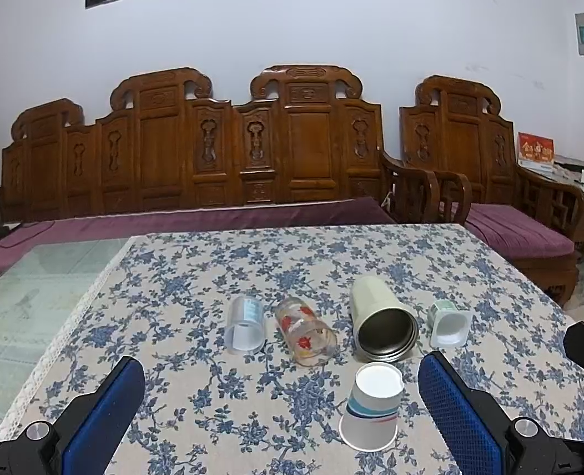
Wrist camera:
Prompt: Tell me which of the point at (550, 90) and the point at (248, 320) sits nearer to the lens.
Response: the point at (248, 320)

Prompt: Is the point at (65, 299) less than 1.3 m from the camera?
Response: yes

Prompt: How far is the point at (72, 286) to the point at (103, 309)?
Response: approx. 0.16 m

Prompt: How far off is the point at (72, 286) from whoever took this picture?
Response: approx. 0.65 m

Prompt: Are the camera and the point at (248, 166) separated by more than 2.1 m?
Response: no

Prompt: Which is nearer in depth, the point at (4, 159) or the point at (103, 309)?
Response: the point at (103, 309)

Prompt: What is the Euclidean distance between the point at (65, 299) and the point at (248, 320)?
Response: approx. 0.44 m

